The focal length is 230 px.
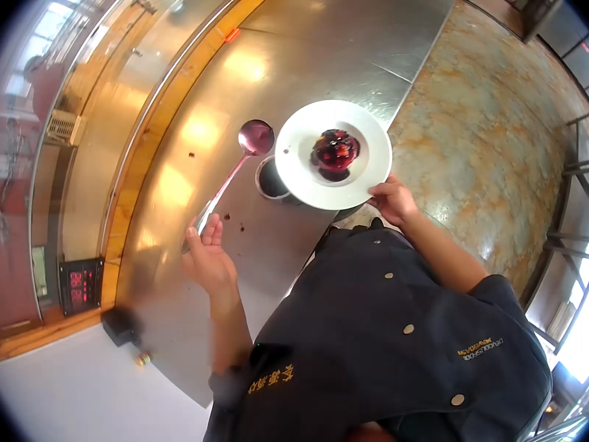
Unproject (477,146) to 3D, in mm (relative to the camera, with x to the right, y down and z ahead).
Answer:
(1370, -570, 1217)

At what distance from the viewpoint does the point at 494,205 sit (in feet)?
3.948

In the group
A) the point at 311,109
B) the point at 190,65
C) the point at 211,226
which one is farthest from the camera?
the point at 190,65

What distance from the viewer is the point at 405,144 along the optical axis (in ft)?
4.675

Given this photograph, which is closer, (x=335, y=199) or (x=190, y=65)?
(x=335, y=199)

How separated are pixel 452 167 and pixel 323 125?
1.362 m

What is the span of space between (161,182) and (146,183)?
0.436 ft

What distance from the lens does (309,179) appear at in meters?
0.491

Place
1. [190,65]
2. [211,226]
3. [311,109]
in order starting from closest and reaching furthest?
[211,226], [311,109], [190,65]

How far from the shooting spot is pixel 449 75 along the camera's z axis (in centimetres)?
116.7

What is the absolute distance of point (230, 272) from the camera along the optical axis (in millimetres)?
383

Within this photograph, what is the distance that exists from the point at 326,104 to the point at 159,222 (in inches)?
35.86

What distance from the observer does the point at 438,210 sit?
1.334m

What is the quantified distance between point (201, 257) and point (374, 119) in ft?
1.466

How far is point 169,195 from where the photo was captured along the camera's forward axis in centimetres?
92.6

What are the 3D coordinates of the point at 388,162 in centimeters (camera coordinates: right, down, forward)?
(20.2, -12.7, 44.9)

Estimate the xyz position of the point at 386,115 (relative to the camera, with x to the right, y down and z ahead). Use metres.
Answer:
(0.322, -0.374, 0.691)

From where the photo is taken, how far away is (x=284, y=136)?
0.492 metres

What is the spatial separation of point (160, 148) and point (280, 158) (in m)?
0.790

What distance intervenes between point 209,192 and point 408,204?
76.2cm

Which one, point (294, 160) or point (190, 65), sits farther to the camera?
point (190, 65)

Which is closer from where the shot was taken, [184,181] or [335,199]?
[335,199]

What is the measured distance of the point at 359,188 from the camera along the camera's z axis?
1.534 feet
